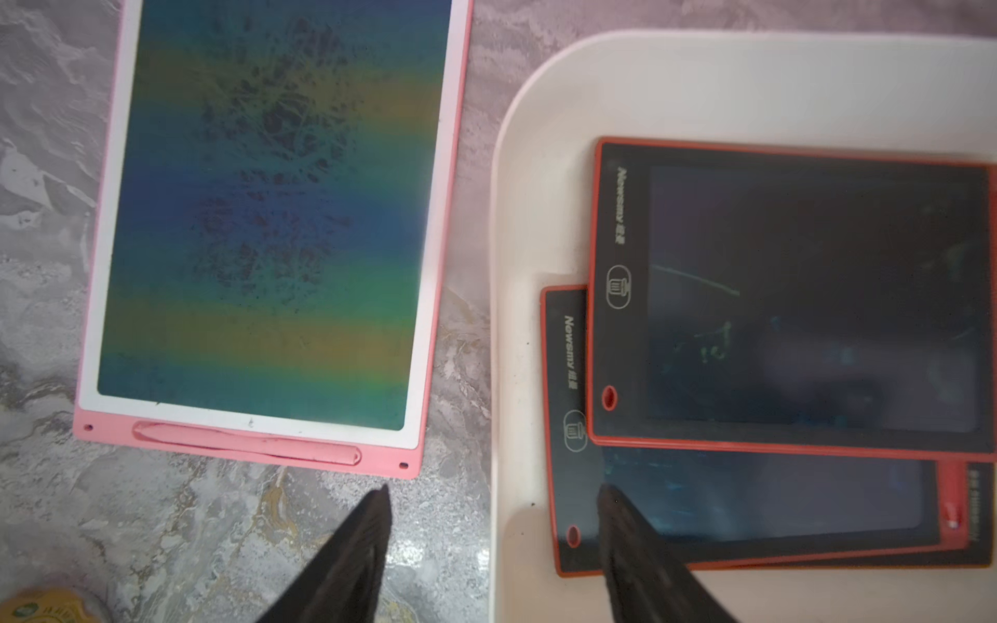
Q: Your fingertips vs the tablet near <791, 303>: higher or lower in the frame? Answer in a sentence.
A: In the frame, the fingertips appear lower than the tablet near <791, 303>.
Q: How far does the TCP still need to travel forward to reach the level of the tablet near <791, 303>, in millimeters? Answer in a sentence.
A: Projected onto the approach axis, the distance from the fingertips to the tablet near <791, 303> comes to 106 millimeters.
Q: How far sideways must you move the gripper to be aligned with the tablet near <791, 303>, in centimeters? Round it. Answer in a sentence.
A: Measured sideways from the fingers, the position of the tablet near <791, 303> is 16 centimeters right.
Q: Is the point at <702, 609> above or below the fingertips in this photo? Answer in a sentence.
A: The point at <702, 609> appears below the fingertips in the photo.
